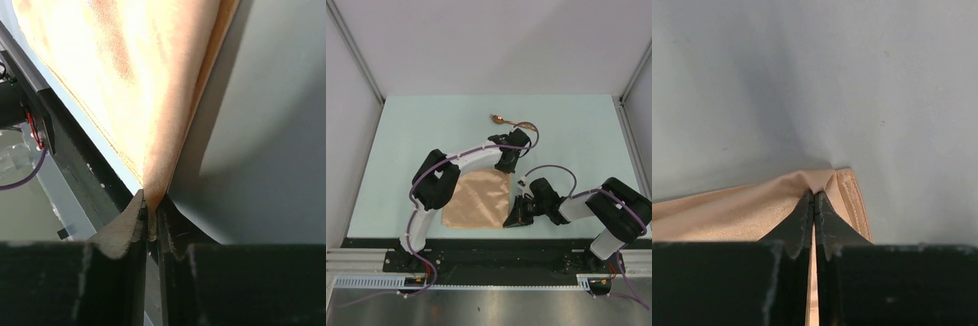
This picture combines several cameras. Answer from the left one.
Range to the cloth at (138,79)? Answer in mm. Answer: The cloth at (138,79) sits about 123 mm away.
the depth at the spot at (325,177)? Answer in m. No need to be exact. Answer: The spot at (325,177) sits about 0.07 m away.
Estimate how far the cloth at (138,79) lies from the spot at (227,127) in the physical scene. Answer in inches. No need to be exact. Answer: They're about 2 in apart.
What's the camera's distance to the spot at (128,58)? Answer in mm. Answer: 123 mm, roughly.
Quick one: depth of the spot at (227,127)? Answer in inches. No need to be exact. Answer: 4 in, roughly.
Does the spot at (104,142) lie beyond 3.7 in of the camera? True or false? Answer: True.
